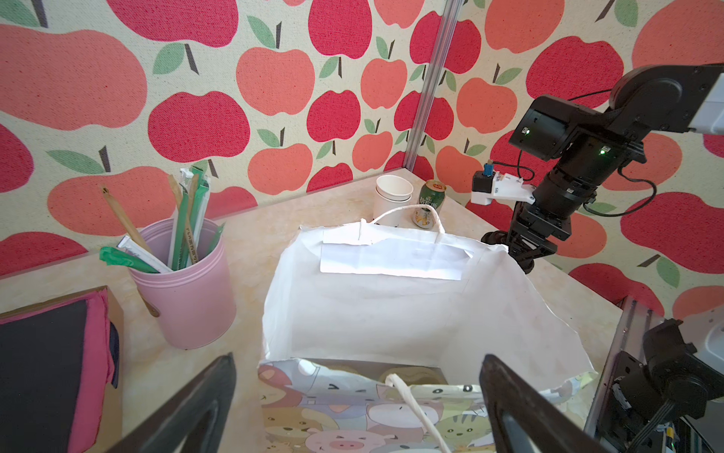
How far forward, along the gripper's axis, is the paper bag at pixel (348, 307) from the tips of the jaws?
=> 6.3 in
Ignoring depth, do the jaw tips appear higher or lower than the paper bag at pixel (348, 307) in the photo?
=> Lower
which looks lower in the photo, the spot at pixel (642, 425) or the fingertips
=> The spot at pixel (642, 425)
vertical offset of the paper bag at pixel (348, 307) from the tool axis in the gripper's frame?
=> Down by 5.0 in
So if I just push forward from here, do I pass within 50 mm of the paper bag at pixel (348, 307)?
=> No
